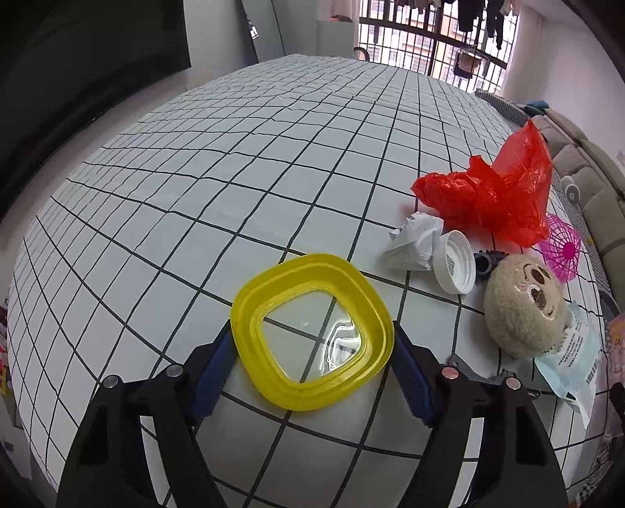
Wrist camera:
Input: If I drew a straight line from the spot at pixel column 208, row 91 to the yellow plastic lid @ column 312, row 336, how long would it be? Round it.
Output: 57cm
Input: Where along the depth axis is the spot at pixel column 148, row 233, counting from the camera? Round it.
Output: 16cm
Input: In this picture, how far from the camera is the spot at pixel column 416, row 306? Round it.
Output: 13cm
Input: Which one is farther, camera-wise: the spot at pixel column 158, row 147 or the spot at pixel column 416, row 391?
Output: the spot at pixel column 158, row 147
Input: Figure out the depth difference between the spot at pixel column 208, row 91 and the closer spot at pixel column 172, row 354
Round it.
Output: 30cm
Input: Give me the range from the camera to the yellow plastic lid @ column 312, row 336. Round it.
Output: 12cm
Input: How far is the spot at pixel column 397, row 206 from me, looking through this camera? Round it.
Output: 18cm
